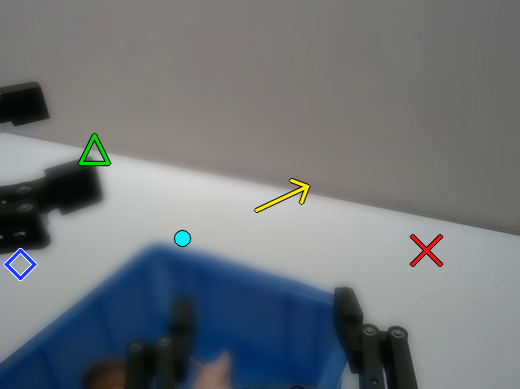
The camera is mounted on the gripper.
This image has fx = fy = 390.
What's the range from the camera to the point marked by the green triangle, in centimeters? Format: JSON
{"estimate_cm": 70.8}
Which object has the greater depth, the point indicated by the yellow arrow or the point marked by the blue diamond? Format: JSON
{"estimate": "point indicated by the yellow arrow"}
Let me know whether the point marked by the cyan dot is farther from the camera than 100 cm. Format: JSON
{"estimate": false}
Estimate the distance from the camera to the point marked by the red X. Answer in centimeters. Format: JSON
{"estimate_cm": 43.4}
